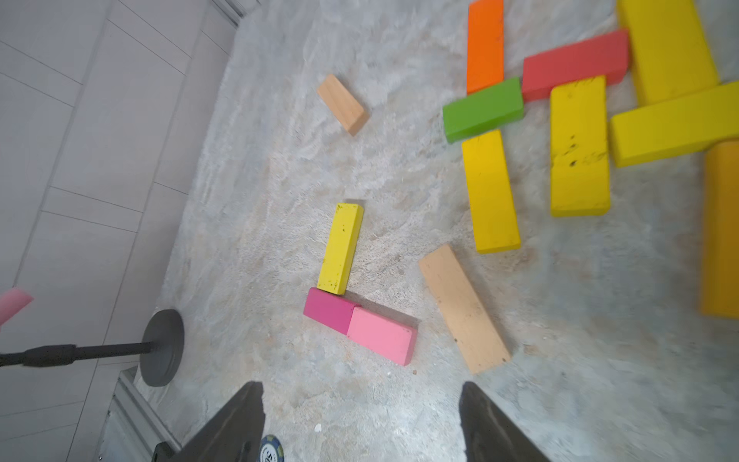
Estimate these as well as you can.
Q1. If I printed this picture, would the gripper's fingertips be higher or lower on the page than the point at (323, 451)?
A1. Higher.

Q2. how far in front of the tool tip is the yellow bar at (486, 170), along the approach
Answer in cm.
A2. Approximately 14.9 cm.

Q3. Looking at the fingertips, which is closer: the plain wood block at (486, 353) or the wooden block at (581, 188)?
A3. The plain wood block.

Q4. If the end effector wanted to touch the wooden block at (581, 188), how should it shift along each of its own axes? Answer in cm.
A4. Right by 14.8 cm, then up by 4.2 cm, then forward by 11.0 cm.

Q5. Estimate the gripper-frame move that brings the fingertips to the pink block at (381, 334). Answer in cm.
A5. Right by 1.9 cm, then down by 8.2 cm, then forward by 11.0 cm.

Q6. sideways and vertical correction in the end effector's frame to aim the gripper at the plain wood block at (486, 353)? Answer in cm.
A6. Right by 9.1 cm, then down by 6.0 cm.

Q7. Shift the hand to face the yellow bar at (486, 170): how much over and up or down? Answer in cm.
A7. Right by 10.1 cm, then up by 4.4 cm.

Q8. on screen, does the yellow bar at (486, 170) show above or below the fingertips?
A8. Above.

